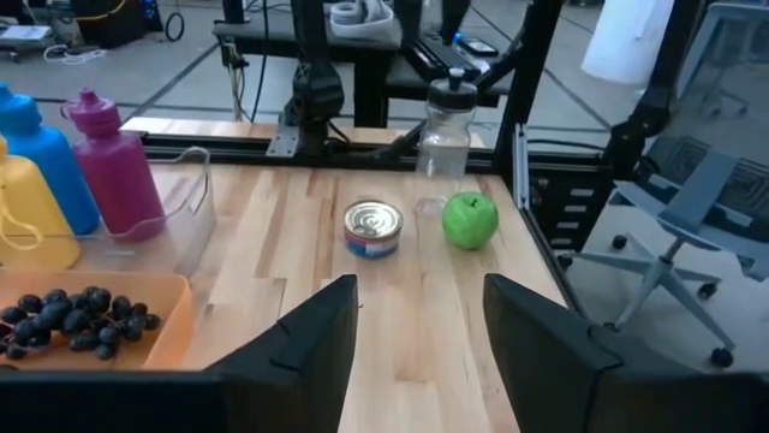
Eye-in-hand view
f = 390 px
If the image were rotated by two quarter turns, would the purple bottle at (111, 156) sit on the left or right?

right

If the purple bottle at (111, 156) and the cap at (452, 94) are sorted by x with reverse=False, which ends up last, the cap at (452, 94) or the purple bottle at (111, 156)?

the cap

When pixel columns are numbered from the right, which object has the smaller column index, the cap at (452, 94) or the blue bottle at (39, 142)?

the cap

